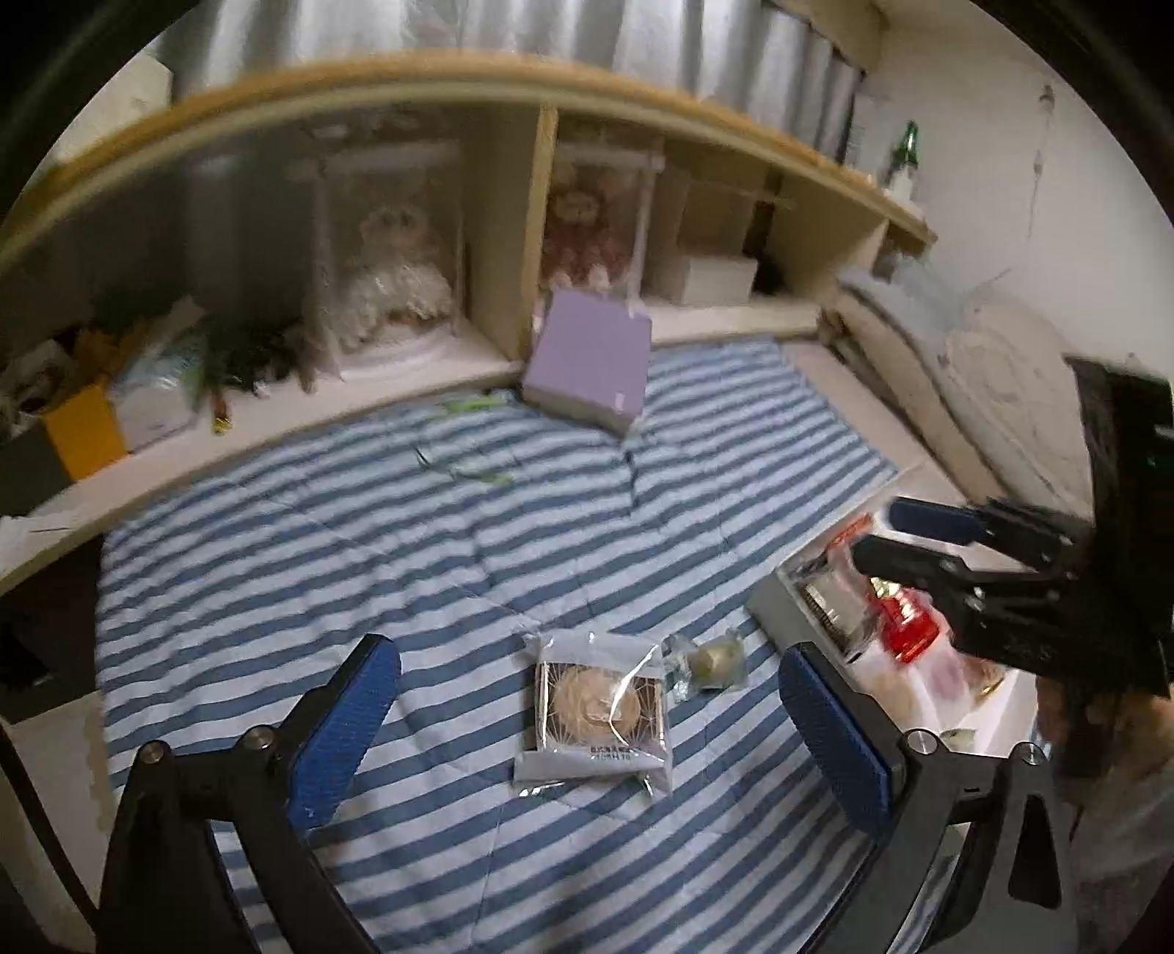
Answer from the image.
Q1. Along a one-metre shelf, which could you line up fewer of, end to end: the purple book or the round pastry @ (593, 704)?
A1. the purple book

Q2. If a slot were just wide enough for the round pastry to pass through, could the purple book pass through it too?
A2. no

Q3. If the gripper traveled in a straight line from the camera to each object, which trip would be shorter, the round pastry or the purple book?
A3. the round pastry

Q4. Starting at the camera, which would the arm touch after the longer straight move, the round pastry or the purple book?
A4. the purple book

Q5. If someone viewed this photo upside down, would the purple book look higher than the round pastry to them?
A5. no

